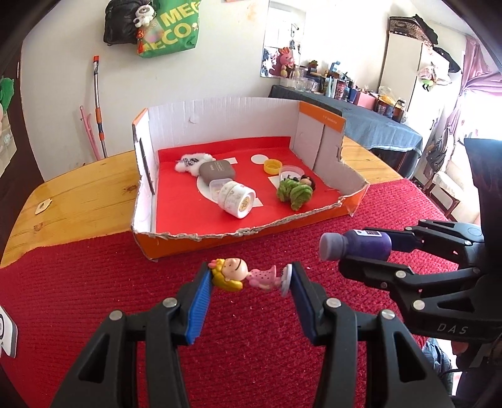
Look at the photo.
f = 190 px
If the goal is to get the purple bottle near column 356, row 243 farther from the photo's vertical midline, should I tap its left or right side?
left
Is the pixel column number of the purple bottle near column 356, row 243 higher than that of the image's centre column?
yes
